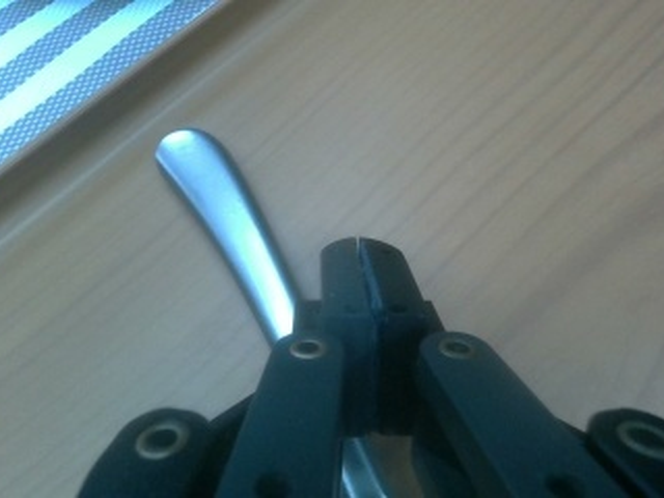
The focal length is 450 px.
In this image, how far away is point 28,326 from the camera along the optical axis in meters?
0.111

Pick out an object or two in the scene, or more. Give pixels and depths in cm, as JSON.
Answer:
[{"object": "metal utensil handle", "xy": [220, 223], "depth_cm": 11.8}]

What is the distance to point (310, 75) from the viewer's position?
0.459 feet

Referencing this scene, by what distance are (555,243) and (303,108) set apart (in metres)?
0.080

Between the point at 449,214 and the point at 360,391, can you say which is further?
the point at 449,214

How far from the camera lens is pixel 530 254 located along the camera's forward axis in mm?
121

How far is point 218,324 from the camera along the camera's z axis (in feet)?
0.371

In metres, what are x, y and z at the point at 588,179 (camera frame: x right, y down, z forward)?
(0.072, -0.020, 0.129)

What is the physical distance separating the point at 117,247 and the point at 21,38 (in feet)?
0.302

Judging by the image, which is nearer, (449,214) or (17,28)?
(449,214)

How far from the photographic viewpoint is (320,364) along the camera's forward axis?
6.7 centimetres

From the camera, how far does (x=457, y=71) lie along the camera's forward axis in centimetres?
14.2

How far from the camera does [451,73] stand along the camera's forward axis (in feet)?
0.464

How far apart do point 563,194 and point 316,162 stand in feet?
0.228

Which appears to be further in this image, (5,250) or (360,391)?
(5,250)

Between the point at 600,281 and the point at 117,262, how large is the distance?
4.99 inches

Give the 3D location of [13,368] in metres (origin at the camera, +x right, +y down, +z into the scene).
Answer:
(-0.079, 0.030, 0.108)

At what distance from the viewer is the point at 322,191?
12.6 centimetres
